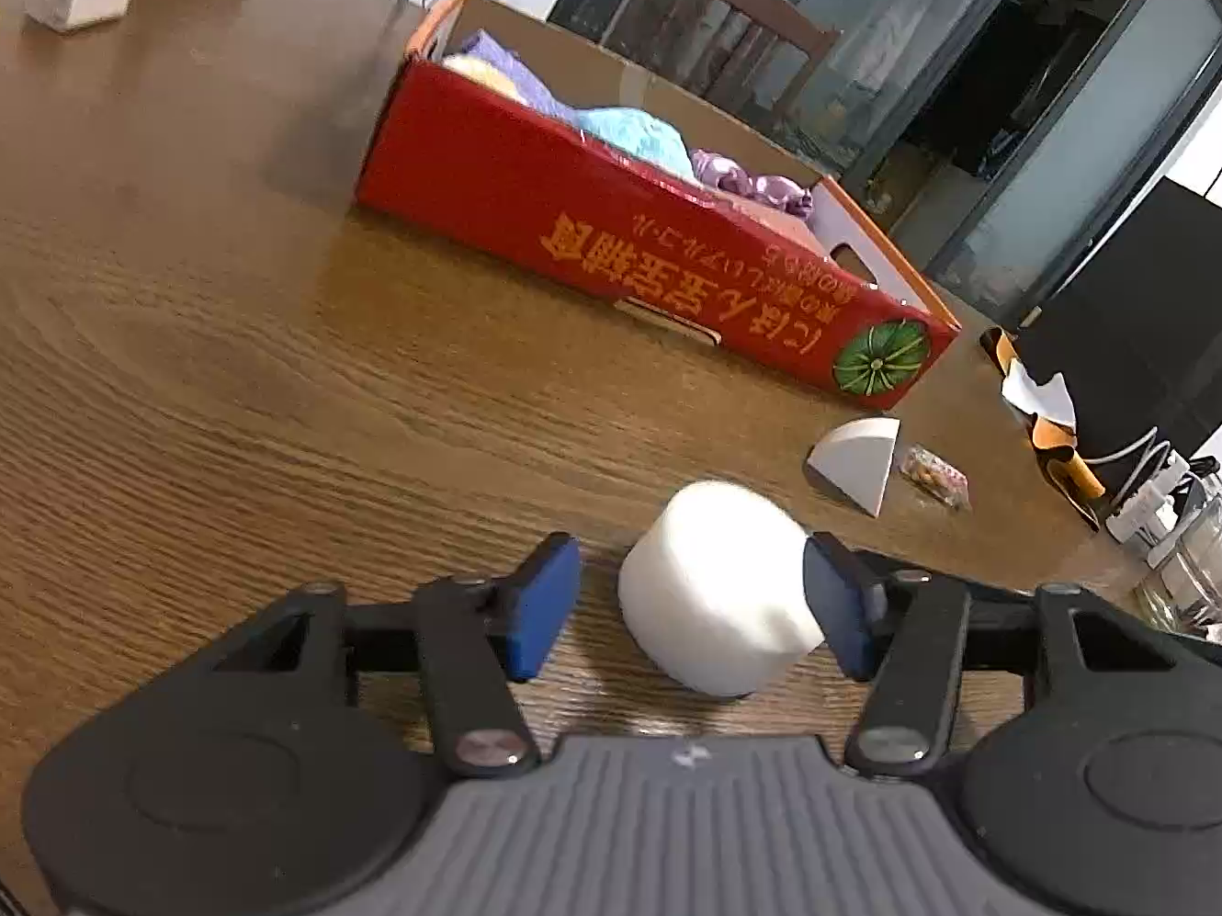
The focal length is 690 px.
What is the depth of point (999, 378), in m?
0.69
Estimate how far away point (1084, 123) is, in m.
2.25
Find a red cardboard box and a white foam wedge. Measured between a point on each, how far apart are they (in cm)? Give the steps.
Red cardboard box: pixel (643, 254), depth ≈ 30.4 cm
White foam wedge: pixel (859, 465), depth ≈ 30.5 cm
Gap across the image ≈ 13.6 cm
Depth gap = 30.5 - 30.4 = 0.1 cm
Distance = √(gap across the image² + depth gap²) = √(13.6² + 0.1²) = 13.6 cm
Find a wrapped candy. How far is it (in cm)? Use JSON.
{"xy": [937, 479], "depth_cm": 36.5}
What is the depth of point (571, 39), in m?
0.43
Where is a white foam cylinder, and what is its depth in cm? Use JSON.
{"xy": [721, 612], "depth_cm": 16.4}
